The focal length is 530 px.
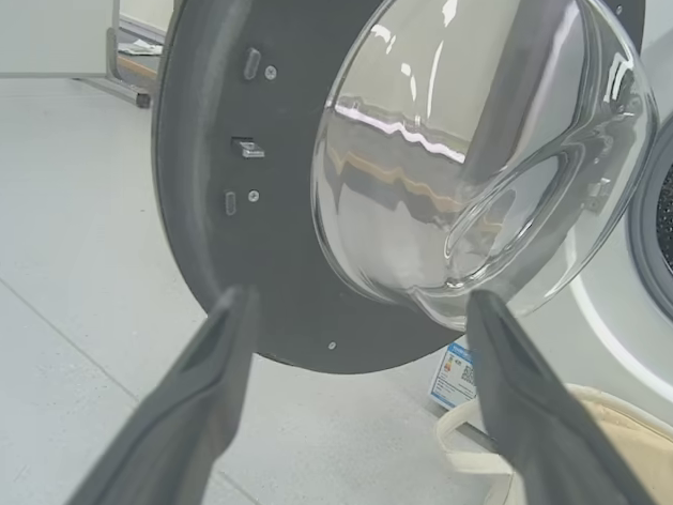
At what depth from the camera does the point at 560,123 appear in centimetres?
37.5

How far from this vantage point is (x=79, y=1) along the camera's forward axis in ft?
5.672

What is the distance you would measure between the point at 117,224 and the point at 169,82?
91.6cm

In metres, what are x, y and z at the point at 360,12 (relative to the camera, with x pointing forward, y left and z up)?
(0.308, -0.013, 0.142)

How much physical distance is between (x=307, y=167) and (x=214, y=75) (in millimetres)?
84

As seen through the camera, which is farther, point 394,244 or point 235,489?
point 235,489

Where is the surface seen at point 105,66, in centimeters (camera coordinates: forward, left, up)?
(186.1, 80.1, 64.4)

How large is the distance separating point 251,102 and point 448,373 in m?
0.599

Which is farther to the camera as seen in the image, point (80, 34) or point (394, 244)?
point (80, 34)

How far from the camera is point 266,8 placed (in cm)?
27.7

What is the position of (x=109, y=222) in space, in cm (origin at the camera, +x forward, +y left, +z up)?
(113.0, 47.3, 6.4)

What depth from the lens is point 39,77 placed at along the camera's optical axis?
1.793m

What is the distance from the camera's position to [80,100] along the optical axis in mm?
1803

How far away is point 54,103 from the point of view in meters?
1.735

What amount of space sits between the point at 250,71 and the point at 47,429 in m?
0.590

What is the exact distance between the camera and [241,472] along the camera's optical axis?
674 mm

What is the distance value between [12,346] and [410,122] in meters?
0.711

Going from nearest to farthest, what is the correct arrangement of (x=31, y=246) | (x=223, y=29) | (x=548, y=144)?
(x=223, y=29), (x=548, y=144), (x=31, y=246)

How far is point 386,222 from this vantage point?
36.4 cm

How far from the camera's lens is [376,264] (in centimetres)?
38.1

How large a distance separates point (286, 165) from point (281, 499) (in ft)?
1.575

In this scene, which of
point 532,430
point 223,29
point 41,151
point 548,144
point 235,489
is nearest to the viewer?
point 532,430

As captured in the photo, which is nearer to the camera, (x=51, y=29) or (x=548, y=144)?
(x=548, y=144)
